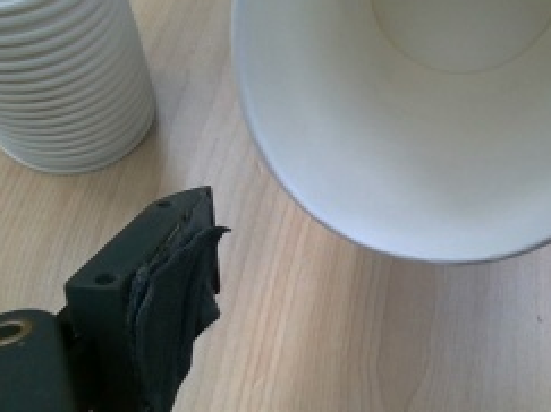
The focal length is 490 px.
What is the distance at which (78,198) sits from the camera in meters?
0.23

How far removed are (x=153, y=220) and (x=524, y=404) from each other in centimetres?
18.7

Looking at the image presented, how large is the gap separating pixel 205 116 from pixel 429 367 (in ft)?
0.52

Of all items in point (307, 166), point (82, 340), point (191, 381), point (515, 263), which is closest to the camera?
point (82, 340)

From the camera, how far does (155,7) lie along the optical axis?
280mm

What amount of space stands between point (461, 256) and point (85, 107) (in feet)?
0.53

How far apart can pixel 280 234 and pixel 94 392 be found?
0.15 metres

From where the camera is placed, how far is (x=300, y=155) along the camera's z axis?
96mm

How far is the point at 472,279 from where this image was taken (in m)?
0.22

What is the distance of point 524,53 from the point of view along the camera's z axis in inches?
4.12

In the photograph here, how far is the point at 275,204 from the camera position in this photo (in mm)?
232

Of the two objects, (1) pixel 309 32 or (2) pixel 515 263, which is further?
(2) pixel 515 263

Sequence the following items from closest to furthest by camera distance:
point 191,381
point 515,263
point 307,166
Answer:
point 307,166
point 191,381
point 515,263

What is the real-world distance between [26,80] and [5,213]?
71 millimetres

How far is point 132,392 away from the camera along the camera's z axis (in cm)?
7.6

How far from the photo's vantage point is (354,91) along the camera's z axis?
106 mm

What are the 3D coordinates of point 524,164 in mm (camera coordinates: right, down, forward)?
(51, -9, 94)

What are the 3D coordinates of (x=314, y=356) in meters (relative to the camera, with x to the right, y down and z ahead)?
(0.016, 0.063, 0.204)

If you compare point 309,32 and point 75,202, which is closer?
point 309,32

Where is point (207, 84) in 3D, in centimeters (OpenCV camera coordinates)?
(-3.3, -6.2, 25.9)

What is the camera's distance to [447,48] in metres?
0.11

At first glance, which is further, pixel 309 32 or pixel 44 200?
pixel 44 200

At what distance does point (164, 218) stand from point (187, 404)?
0.428ft
